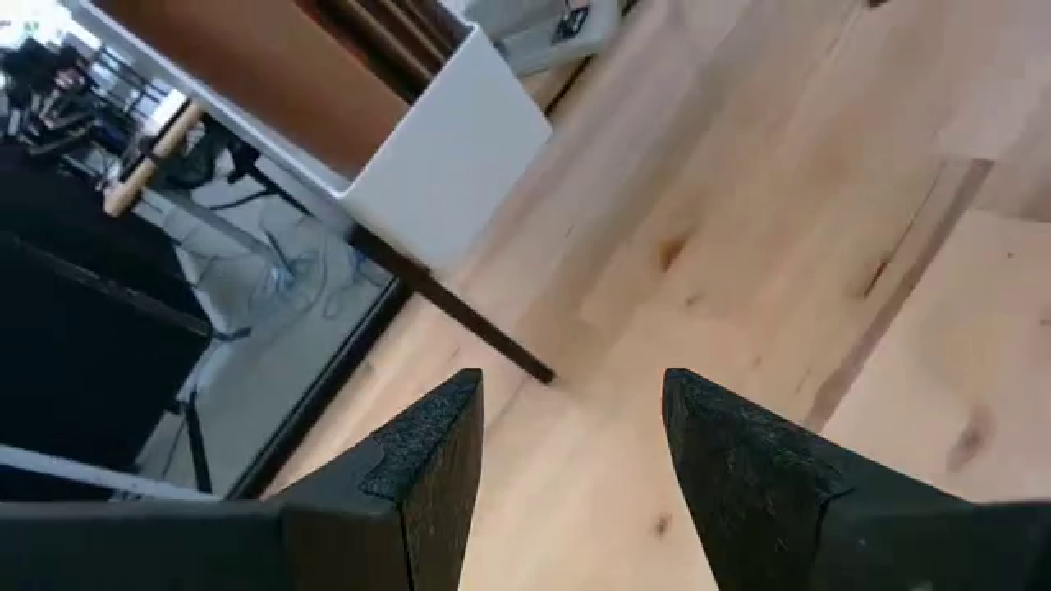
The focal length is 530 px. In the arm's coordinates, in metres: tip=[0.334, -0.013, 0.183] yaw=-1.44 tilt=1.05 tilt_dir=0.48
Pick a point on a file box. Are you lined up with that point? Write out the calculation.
File box: at (442, 156)
Going straight down, the gripper lands at: (772, 545)
Error right in the image ~ -0.065 m
Error up in the image ~ 0.129 m
Image right, in the arm's axes = (cos(yaw), sin(yaw)) = (cos(-1.44), sin(-1.44)) = (0.130, -0.991)
Image up, in the arm's axes = (-sin(yaw), cos(yaw)) = (0.991, 0.130)
Move = error right * image right + error up * image up = -0.065 * (0.130, -0.991) + 0.129 * (0.991, 0.130) = (0.119, 0.081) m
Target = tip + move = (0.334, -0.013) + (0.119, 0.081) = (0.453, 0.068) m
Distance to move = sqrt(0.119**2 + 0.081**2) = 0.144 m
Lined up (within 0.02 m)? 0.144 >= 0.02, so no
